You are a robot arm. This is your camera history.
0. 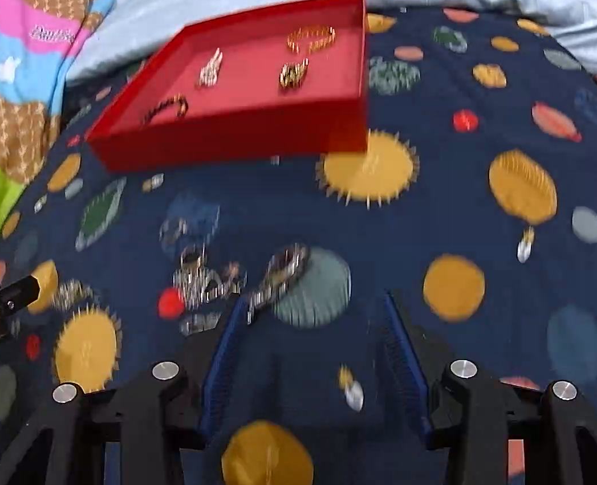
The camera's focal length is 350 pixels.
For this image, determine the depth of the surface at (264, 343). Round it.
0.18 m
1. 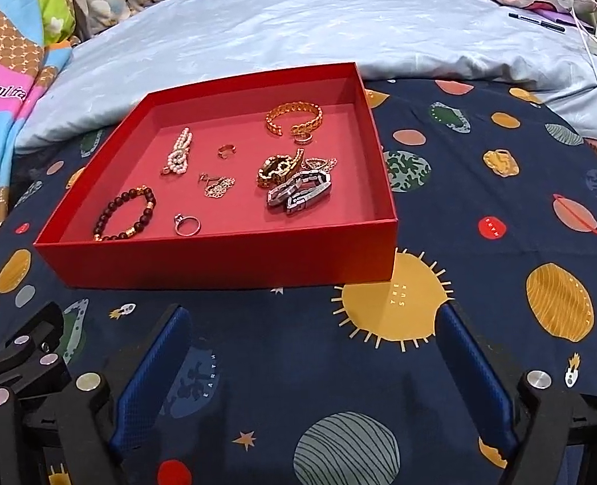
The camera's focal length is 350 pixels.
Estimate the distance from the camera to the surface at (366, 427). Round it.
0.15 m
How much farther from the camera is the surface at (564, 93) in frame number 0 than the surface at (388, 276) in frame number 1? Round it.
0.04 m
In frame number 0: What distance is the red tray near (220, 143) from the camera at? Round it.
0.25 m
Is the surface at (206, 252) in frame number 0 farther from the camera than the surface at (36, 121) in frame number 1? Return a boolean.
false
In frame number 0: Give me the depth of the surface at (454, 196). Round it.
0.21 m
